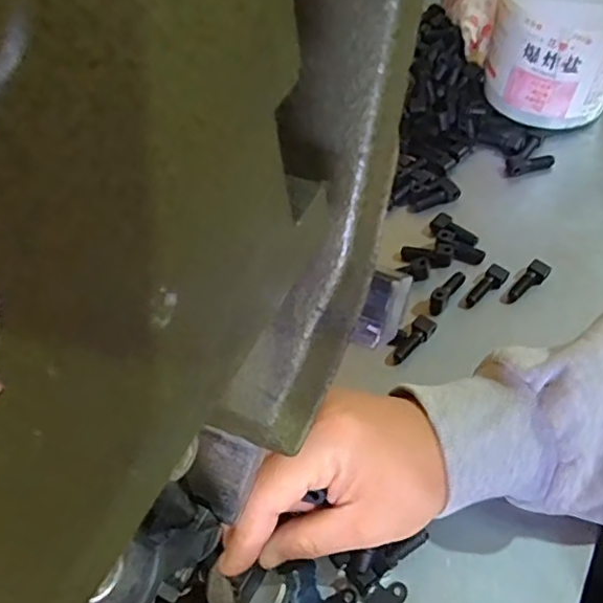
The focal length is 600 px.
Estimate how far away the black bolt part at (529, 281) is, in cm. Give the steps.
Edge pixels: (545, 263), (506, 304)
Actual size ≈ 3.9 cm
Size in pixels = √((545 - 506)² + (304 - 263)²) = 57 px
Distance from the camera = focal length × actual size / size in pixels = 600 × 3.9 / 57 = 41.1 cm
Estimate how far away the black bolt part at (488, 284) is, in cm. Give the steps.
Edge pixels: (503, 267), (464, 308)
Actual size ≈ 3.8 cm
Size in pixels = √((503 - 464)² + (308 - 267)²) = 57 px
Distance from the camera = focal length × actual size / size in pixels = 600 × 3.8 / 57 = 40.0 cm
